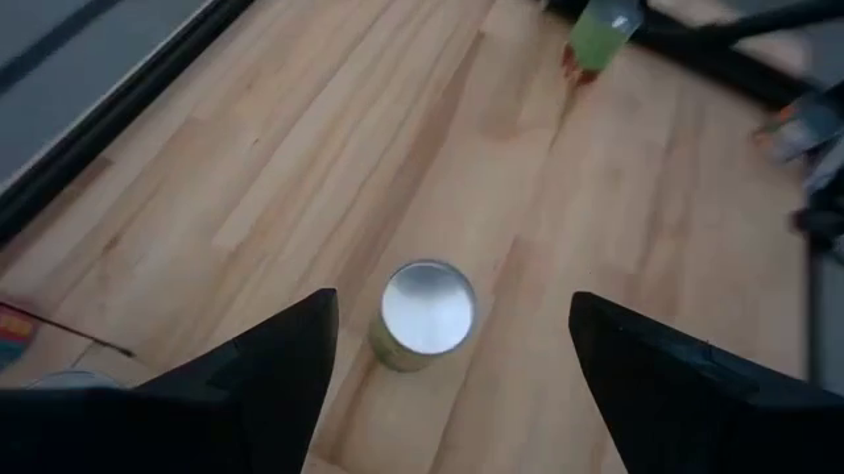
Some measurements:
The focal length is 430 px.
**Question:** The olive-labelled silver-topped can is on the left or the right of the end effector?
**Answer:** Left, I think.

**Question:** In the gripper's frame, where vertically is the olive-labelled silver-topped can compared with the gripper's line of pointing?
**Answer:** 0.096 m down relative to the gripper axis.

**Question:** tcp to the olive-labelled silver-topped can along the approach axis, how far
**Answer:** That'd be 0.151 m.

